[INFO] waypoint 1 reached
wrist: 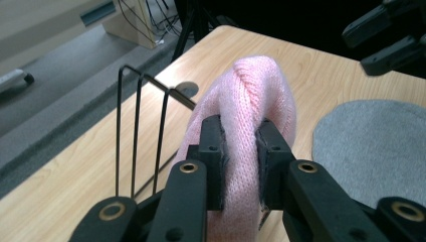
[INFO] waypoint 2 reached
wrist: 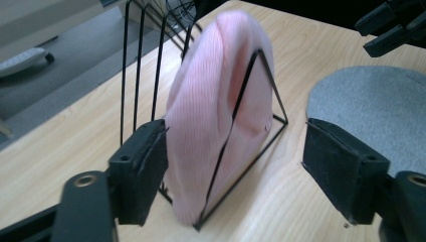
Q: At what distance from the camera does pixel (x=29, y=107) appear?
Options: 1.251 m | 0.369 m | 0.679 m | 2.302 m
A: 1.251 m
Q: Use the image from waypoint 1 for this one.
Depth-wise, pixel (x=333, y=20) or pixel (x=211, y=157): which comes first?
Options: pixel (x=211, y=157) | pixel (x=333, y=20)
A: pixel (x=211, y=157)
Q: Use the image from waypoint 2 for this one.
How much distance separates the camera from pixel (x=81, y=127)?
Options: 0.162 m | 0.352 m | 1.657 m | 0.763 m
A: 0.352 m
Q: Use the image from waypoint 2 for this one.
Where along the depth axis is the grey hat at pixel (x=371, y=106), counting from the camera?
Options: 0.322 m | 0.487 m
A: 0.322 m
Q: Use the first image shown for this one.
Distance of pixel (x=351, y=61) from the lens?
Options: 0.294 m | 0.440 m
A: 0.440 m
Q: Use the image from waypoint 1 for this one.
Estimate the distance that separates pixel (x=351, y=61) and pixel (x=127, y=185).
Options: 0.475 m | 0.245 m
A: 0.475 m
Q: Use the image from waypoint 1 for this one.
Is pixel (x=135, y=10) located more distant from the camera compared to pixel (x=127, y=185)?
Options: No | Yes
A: Yes
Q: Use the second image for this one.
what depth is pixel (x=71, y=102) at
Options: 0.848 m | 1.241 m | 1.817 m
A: 1.241 m
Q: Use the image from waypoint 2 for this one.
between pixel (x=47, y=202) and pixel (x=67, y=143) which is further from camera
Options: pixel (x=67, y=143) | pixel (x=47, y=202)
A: pixel (x=67, y=143)
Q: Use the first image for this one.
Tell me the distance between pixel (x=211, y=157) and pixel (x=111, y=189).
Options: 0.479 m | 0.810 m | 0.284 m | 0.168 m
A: 0.284 m
